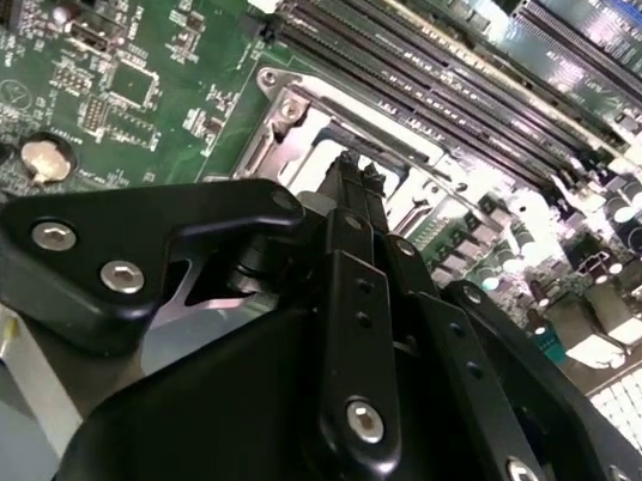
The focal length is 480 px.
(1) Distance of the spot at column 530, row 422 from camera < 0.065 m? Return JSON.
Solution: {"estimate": false}
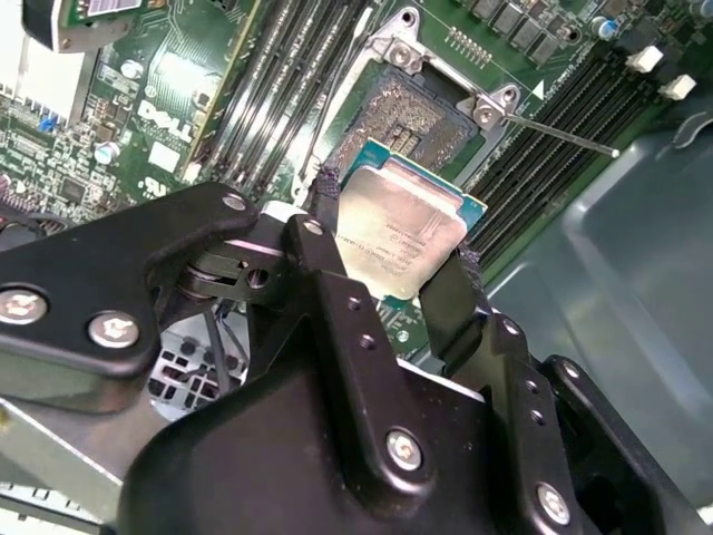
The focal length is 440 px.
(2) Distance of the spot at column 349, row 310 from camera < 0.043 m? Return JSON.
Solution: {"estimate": false}
